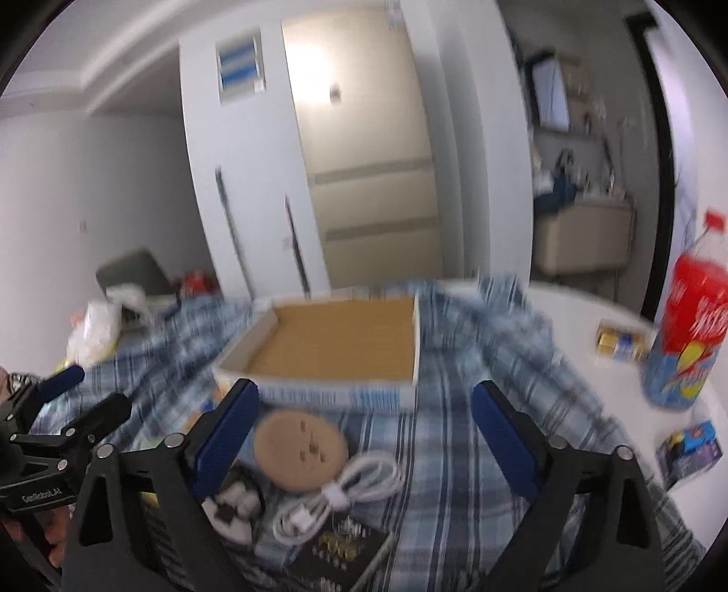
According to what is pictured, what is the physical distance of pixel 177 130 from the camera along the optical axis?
8.369 ft

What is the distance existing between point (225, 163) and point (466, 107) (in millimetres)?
1459

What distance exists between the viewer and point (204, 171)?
59.02 inches

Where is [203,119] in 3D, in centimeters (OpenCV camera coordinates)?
(-105.7, -122.5, 132.7)

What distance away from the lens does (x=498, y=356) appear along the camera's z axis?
27.1 centimetres

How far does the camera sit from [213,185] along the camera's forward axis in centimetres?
154.4

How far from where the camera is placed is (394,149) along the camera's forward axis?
38.81 inches

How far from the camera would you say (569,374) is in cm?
24.3

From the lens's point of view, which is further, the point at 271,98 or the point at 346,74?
the point at 271,98

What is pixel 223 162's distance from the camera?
1477 millimetres

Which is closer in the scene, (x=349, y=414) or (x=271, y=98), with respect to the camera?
(x=349, y=414)

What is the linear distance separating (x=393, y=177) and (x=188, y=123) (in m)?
1.526

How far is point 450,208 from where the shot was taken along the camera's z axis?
157.0cm

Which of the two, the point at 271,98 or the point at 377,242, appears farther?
the point at 271,98

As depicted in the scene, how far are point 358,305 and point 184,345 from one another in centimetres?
31.0

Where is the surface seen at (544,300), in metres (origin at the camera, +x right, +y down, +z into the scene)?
(0.316, -0.006, 0.412)

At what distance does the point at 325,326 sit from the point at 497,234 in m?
1.086

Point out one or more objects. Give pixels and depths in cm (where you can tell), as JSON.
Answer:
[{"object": "small gold packet", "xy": [621, 342]}, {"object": "red soda bottle", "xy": [687, 328]}, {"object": "bare white tabletop", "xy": [587, 310], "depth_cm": 36.1}]
